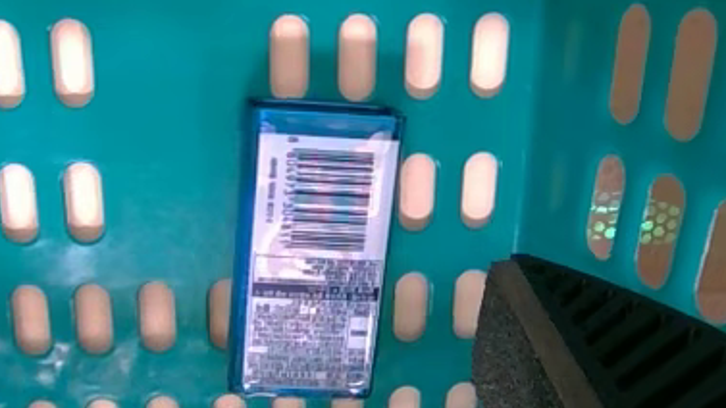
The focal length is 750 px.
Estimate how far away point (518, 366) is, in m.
0.100
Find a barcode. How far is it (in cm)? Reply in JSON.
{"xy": [326, 179], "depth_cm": 19.1}
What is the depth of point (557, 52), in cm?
19.1
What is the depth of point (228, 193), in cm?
20.7
